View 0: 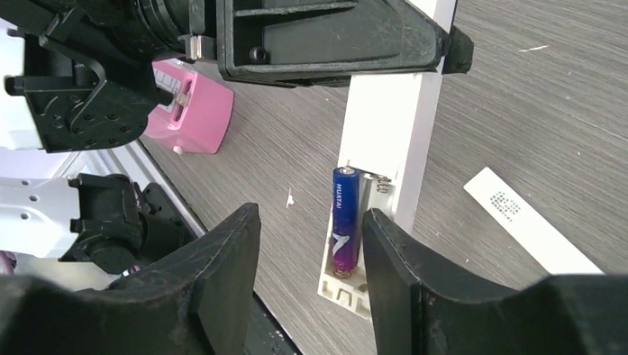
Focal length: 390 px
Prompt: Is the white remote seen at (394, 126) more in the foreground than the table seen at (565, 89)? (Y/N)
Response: Y

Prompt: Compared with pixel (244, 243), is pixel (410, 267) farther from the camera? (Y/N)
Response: N

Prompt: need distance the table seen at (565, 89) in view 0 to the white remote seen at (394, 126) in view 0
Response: approximately 0.293 meters

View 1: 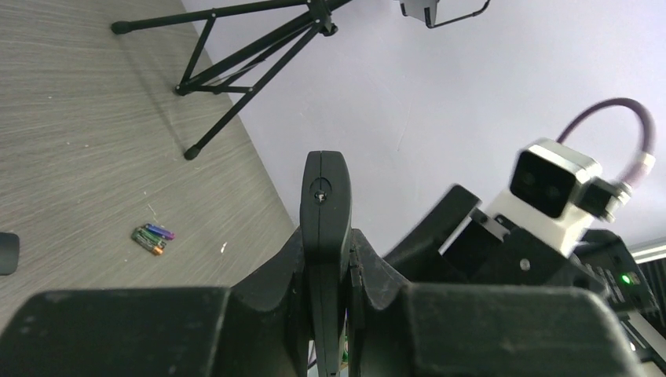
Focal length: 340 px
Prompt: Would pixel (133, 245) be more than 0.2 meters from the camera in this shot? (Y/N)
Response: Y

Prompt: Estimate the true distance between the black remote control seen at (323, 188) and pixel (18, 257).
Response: approximately 0.368 meters

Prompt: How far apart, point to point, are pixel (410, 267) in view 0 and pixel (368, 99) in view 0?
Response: approximately 0.076 meters

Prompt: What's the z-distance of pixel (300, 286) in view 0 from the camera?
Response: approximately 0.406 meters

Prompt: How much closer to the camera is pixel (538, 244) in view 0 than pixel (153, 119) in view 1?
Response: 0.218 meters

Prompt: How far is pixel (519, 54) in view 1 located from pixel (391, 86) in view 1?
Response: approximately 0.268 meters

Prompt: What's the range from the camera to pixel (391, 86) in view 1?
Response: approximately 0.762 meters

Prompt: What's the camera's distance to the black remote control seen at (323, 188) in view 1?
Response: approximately 0.095 meters

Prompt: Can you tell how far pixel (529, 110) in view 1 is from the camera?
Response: approximately 0.732 meters

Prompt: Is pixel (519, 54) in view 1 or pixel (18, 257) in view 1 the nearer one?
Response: pixel (18, 257) in view 1

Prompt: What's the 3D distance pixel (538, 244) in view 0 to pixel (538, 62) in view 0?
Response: approximately 0.174 meters

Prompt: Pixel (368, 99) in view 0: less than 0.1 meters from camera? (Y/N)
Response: N

